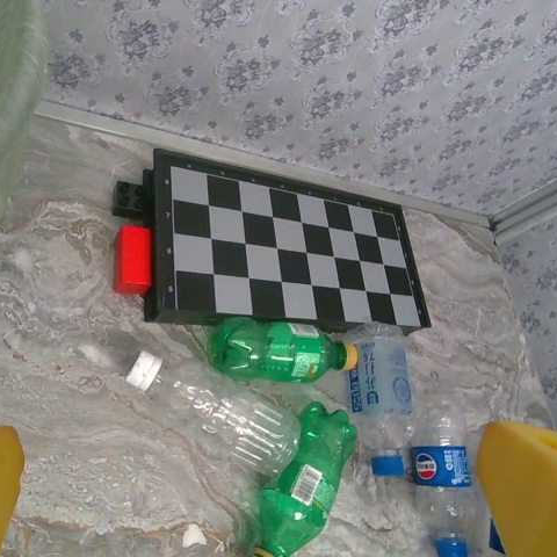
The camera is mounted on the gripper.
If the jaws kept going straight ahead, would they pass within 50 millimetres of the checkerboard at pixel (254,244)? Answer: No
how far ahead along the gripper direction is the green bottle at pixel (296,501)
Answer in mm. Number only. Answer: 199
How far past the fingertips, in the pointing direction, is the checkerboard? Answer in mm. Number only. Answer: 393
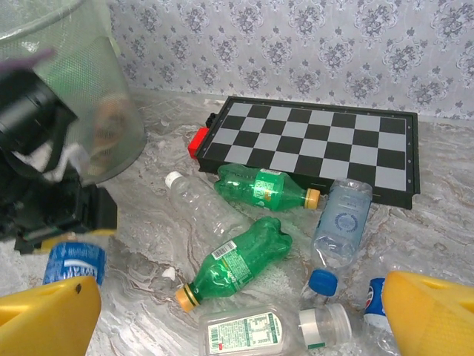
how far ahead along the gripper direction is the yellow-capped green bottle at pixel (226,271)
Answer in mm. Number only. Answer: 200
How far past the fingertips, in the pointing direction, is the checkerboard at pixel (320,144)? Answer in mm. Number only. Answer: 393
